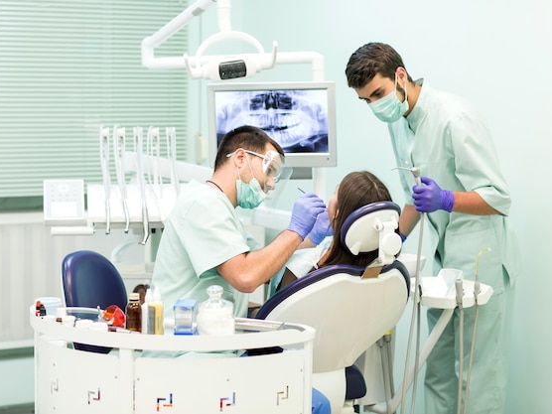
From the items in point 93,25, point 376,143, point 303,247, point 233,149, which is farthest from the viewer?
point 93,25

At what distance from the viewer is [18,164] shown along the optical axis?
4269 millimetres

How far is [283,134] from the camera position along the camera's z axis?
9.58ft

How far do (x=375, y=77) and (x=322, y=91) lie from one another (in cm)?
36

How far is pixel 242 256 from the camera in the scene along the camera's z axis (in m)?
2.02

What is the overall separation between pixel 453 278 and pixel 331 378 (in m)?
0.50

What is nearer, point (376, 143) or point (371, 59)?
point (371, 59)

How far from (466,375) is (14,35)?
9.29ft

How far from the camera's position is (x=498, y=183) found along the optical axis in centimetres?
252

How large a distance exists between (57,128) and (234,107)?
68.1 inches

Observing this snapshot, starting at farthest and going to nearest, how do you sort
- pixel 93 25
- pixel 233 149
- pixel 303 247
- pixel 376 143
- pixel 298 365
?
pixel 93 25 > pixel 376 143 > pixel 303 247 > pixel 233 149 > pixel 298 365

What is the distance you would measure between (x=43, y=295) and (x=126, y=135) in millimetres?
968

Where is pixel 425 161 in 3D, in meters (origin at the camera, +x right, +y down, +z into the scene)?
(0.46, -0.14, 2.66)

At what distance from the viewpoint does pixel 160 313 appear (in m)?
1.77

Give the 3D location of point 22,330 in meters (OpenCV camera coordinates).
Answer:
(-1.27, 0.61, 4.24)

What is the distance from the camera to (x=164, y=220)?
9.07 feet

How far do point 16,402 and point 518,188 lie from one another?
2377 millimetres

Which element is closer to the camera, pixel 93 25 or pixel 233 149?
pixel 233 149

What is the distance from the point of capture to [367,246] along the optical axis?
2077 millimetres

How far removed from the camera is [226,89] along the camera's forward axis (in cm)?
288

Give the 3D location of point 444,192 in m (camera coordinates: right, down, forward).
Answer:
(0.48, -0.04, 2.45)

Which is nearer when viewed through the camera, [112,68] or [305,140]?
[305,140]

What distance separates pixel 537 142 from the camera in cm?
270
